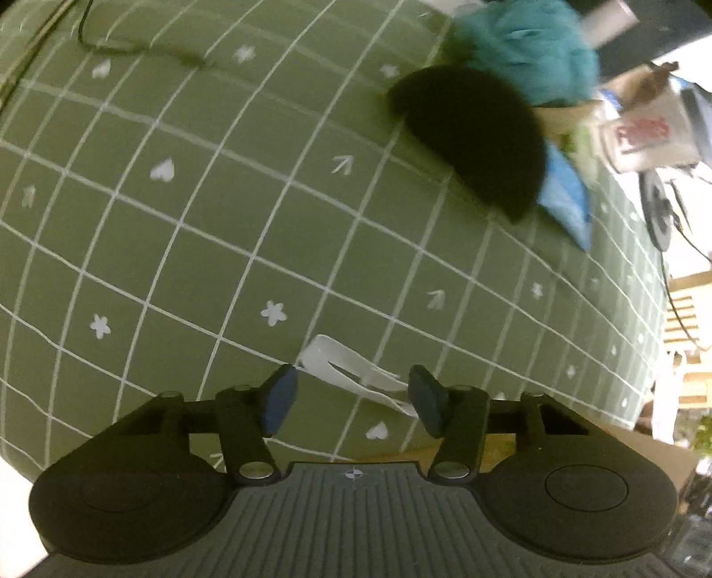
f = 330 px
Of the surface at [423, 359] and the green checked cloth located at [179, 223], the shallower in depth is the green checked cloth located at [179, 223].
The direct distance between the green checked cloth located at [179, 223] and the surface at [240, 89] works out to 3.6 inches.
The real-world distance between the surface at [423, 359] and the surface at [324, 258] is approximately 3.6 inches.
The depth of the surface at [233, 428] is 2.9 inches.
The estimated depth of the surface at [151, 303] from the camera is 6.0 inches.
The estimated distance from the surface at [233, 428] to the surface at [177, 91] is 7.5 inches.
